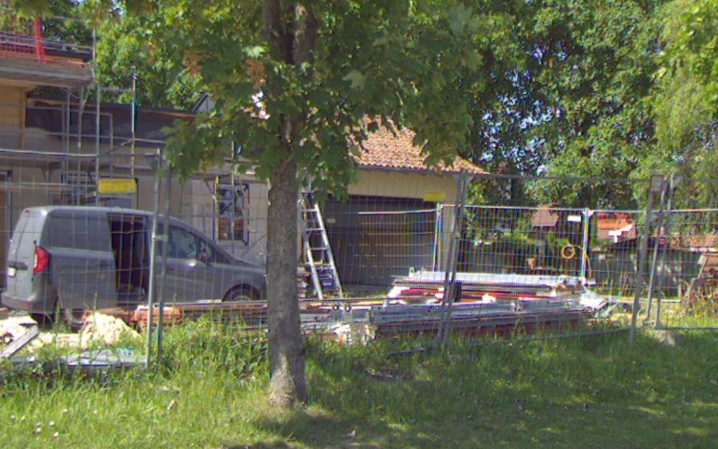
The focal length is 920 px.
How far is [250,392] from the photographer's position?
7.35m

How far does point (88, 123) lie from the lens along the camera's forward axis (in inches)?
804

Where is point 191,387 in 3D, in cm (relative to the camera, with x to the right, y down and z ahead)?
(-131, 122, 702)

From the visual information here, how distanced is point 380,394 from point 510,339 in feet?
10.2

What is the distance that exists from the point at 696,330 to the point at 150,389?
7726mm

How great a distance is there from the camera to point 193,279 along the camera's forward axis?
46.3 ft

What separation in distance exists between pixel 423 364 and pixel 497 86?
26.9 metres

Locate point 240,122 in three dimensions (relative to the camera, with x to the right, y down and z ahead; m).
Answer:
(-0.93, -0.77, 7.12)

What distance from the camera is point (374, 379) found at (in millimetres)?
8031

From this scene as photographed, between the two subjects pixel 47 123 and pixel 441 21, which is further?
pixel 47 123

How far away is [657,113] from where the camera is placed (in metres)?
26.1

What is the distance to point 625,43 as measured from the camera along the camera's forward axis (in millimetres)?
31595

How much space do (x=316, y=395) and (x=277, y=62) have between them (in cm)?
256

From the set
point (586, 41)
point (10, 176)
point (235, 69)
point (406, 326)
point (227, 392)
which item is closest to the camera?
point (235, 69)

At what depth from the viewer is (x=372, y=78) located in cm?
630

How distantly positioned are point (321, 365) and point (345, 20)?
9.82 feet

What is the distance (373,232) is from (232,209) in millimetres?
9517

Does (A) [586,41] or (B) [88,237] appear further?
(A) [586,41]

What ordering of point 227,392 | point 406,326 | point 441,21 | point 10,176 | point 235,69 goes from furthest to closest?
point 10,176, point 406,326, point 227,392, point 441,21, point 235,69

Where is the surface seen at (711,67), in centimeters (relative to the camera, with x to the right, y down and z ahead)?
(516, -224, 1443)

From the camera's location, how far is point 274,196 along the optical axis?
726 cm

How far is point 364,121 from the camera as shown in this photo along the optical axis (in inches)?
269
